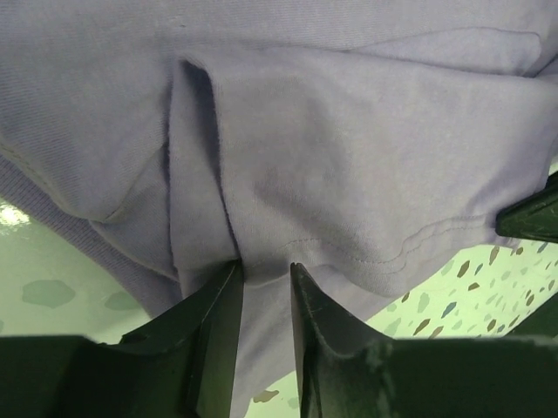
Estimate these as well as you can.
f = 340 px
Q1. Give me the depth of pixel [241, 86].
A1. 9.6 cm

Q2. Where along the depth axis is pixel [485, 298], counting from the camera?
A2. 31.9 cm

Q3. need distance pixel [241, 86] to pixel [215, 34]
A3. 2.7 cm

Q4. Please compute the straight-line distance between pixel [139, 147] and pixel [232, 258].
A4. 5.8 cm

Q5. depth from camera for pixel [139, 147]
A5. 10.5 cm

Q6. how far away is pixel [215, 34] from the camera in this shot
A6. 10.8 cm

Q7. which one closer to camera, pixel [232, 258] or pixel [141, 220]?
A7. Pixel [141, 220]

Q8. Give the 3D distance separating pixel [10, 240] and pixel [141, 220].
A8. 4.0 cm

